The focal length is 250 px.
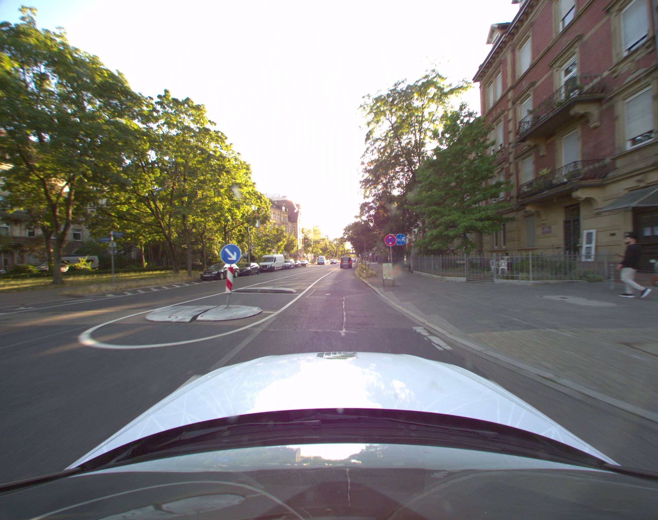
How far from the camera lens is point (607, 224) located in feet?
34.0

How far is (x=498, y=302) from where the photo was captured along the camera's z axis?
7.59 metres

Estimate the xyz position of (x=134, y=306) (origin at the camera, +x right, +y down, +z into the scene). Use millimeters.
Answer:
(-7343, 1757, 9090)

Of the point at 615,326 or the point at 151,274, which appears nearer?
the point at 615,326

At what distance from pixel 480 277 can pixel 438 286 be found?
3.25m

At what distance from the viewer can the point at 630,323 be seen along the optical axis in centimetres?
495

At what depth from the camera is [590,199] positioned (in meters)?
10.7

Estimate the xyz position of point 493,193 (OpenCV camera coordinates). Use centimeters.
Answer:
(909, -366, 1403)

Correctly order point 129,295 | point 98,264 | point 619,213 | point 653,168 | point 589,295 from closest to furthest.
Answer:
point 589,295, point 653,168, point 619,213, point 129,295, point 98,264

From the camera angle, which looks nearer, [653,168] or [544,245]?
[653,168]

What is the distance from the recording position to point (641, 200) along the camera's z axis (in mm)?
9616

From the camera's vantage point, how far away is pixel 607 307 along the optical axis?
20.8ft

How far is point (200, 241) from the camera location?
35.9 metres

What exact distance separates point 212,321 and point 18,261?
48867 millimetres

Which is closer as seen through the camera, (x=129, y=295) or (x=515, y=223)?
(x=129, y=295)

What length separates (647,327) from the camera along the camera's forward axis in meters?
4.75

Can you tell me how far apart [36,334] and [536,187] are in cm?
2007

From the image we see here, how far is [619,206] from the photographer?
9051 mm

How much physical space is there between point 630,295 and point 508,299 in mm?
3067

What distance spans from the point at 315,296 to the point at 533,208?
12925mm

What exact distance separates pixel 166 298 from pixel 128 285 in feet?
23.4

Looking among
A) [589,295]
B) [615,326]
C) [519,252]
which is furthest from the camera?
[519,252]

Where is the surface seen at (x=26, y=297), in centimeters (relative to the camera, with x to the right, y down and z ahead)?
(-1571, 195, 1258)
